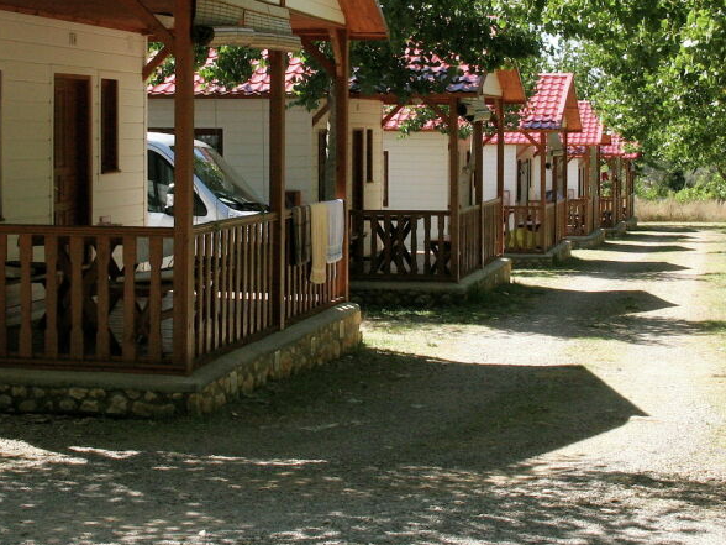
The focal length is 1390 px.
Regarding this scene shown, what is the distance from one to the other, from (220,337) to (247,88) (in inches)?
459

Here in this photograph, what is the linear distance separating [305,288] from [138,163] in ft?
7.62

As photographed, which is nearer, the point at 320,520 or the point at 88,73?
the point at 320,520

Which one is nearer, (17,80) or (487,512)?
(487,512)

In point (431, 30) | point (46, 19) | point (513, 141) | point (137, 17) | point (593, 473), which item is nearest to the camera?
point (593, 473)

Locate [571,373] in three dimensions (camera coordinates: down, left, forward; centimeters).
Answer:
(97, -202, 1362)

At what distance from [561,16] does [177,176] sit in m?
7.01

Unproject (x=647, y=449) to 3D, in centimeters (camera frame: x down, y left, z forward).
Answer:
(120, -194, 961)

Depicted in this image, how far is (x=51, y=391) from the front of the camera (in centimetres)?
1026

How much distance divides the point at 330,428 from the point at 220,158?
9.64 m

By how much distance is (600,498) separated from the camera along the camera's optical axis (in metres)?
7.96

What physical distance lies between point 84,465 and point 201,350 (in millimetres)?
2355

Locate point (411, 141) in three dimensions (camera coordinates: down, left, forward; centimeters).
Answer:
(-288, -107, 3050)

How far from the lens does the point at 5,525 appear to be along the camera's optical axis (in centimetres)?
704

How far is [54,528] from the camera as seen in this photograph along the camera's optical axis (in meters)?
7.01

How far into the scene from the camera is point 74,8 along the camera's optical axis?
10.7 metres

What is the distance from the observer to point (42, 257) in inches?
495

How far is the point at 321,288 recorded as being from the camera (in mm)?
14701

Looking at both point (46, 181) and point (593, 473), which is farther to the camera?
point (46, 181)

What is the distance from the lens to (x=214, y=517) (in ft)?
24.1

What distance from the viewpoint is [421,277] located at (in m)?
21.2

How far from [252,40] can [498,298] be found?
37.4ft

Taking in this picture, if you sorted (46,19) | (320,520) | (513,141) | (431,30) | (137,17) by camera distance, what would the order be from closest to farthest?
(320,520), (137,17), (46,19), (431,30), (513,141)
